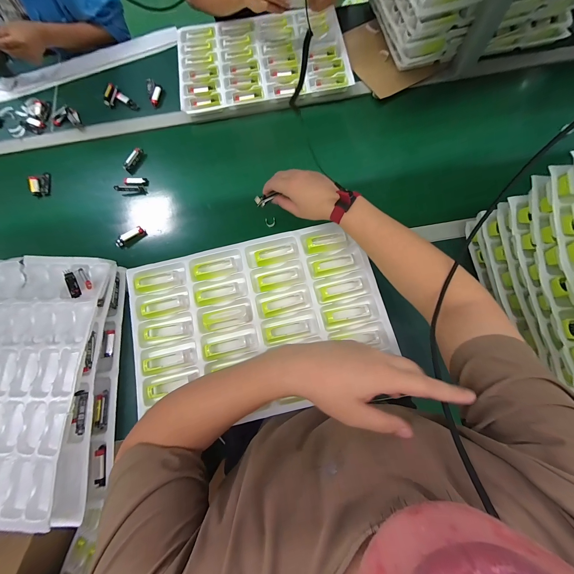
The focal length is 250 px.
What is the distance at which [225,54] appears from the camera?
0.720m

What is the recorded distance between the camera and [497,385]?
255mm

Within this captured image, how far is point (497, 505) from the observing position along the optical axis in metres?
0.191

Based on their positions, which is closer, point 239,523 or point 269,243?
point 239,523

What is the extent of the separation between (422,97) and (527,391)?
1.082 metres

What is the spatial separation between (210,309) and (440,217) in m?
1.167

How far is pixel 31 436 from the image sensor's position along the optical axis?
1.429 ft

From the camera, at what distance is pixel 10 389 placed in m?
0.468

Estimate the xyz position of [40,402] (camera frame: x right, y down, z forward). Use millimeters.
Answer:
(-428, 201, 441)

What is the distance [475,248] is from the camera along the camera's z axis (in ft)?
1.736

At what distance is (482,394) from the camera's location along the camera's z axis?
26.4 centimetres

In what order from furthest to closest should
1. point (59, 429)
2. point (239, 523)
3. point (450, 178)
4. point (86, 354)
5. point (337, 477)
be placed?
point (450, 178) → point (86, 354) → point (59, 429) → point (337, 477) → point (239, 523)

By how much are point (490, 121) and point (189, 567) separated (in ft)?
4.529

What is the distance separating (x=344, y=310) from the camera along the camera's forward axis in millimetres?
454

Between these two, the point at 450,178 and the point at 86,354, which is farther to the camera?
the point at 450,178

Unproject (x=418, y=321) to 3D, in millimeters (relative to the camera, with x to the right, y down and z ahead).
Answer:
(224, 59, 433)

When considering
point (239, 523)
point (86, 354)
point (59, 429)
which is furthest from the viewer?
point (86, 354)

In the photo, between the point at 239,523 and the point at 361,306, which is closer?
the point at 239,523

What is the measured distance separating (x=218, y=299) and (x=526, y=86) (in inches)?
47.05

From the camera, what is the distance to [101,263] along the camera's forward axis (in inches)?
21.18

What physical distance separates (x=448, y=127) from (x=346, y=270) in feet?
3.034

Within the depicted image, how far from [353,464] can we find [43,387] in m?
0.544

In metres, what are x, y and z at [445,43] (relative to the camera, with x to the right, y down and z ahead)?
(0.419, -0.643, 0.671)
